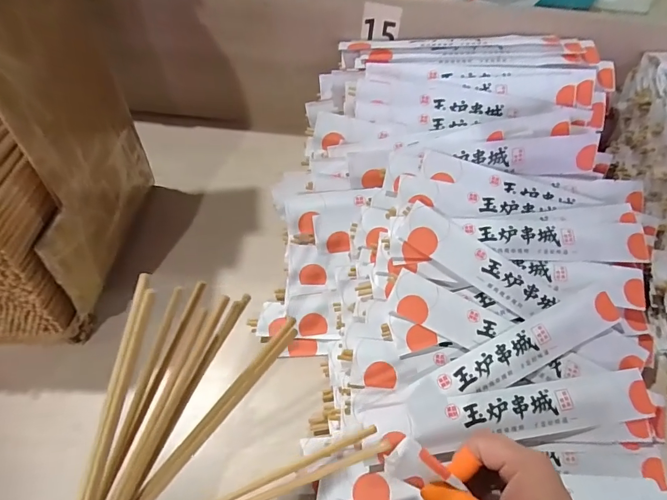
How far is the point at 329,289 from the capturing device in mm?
470

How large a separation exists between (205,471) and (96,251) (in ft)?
0.797

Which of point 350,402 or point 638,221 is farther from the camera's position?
point 638,221

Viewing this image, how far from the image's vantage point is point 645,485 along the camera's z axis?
1.112 ft

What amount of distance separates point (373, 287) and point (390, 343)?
6.1cm

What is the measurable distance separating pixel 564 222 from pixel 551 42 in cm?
24.0

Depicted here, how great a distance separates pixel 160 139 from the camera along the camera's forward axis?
654 mm

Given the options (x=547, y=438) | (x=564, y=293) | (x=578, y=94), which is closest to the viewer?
(x=547, y=438)

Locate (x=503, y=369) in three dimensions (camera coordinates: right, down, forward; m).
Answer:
(0.159, 0.112, 0.377)

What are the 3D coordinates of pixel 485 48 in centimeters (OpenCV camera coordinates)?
(19.2, -25.3, 51.0)

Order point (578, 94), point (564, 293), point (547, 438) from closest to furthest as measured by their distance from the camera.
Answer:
point (547, 438) < point (564, 293) < point (578, 94)

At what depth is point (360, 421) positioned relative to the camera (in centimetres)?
37.1

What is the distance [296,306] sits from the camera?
463mm

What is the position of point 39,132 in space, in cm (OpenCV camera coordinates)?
(-23.9, -9.6, 36.9)

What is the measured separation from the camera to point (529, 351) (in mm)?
382

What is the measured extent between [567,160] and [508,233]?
11.8 cm

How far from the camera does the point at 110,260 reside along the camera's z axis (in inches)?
19.14

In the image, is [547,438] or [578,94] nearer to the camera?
[547,438]

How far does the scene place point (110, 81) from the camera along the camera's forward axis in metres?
0.488

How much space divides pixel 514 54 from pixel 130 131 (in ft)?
1.580

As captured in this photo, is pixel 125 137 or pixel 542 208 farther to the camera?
pixel 125 137

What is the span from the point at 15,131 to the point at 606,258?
54.8 centimetres

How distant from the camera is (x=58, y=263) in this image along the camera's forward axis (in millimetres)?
394
